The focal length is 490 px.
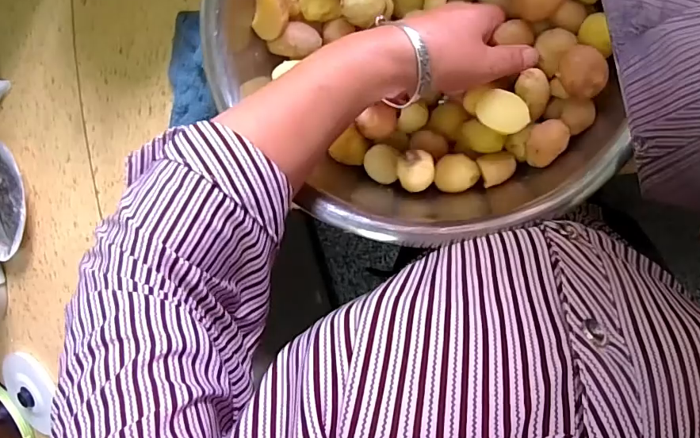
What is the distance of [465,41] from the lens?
29.8 cm

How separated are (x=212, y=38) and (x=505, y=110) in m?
0.224

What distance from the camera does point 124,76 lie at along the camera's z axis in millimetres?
500

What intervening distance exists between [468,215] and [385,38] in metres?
0.156

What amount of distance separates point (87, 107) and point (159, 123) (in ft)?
0.387

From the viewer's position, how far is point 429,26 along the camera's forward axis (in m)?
0.293

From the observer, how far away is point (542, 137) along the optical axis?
325 mm

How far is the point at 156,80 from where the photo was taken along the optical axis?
0.491m

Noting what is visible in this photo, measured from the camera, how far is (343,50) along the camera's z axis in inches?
11.24

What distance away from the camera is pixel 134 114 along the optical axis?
0.503 metres

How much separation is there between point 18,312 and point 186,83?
47.8 cm

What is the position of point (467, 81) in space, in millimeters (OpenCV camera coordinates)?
(78, -93, 316)

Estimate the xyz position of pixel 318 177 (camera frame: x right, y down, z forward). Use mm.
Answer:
(-25, -33, 387)

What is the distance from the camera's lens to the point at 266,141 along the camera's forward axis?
26.6cm

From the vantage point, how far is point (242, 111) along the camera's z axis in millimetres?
271

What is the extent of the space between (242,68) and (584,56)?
10.20 inches

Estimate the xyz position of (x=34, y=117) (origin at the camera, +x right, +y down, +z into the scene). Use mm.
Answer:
(-426, -135, 548)

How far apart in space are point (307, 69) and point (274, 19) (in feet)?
0.365
